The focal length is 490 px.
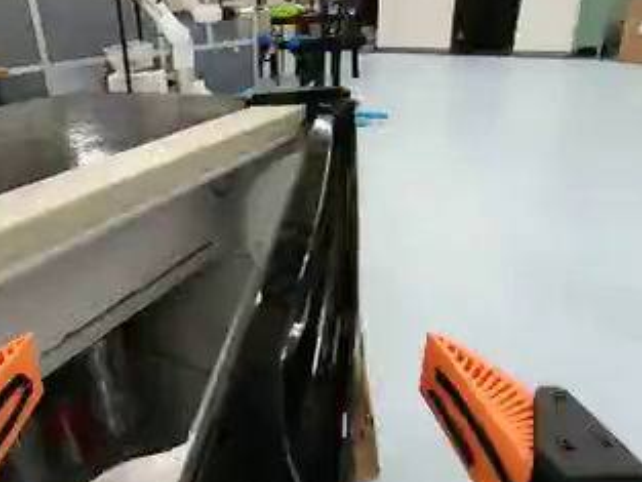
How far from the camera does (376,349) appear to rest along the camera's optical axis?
140.3 centimetres

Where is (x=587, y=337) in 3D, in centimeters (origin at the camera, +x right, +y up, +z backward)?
(71.1, -26.4, -149.9)

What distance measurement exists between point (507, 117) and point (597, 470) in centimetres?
416.7

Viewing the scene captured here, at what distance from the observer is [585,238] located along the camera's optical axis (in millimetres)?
2095

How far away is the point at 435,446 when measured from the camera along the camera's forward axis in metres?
1.115

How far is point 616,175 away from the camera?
2779 millimetres

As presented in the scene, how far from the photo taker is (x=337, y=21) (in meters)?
5.702

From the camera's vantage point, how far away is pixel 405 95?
4.994m

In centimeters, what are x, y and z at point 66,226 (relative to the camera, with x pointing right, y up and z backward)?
(-13.9, 0.8, -24.8)

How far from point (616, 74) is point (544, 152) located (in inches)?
124.49

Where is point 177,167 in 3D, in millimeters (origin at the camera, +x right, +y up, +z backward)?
(-97, 50, -320)

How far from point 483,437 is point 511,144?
3.398 m

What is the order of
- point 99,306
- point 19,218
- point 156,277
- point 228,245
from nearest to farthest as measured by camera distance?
point 19,218 < point 99,306 < point 156,277 < point 228,245

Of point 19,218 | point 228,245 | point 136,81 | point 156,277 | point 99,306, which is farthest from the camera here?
point 136,81

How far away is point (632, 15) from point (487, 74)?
1512 millimetres

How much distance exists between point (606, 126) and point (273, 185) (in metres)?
3.742

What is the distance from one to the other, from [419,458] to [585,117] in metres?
3.525

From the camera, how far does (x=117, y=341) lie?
561mm

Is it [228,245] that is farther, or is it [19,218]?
[228,245]

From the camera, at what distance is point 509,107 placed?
14.134ft

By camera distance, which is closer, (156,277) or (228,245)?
(156,277)

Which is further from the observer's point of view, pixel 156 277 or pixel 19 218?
pixel 156 277

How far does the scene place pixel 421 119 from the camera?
157.22 inches
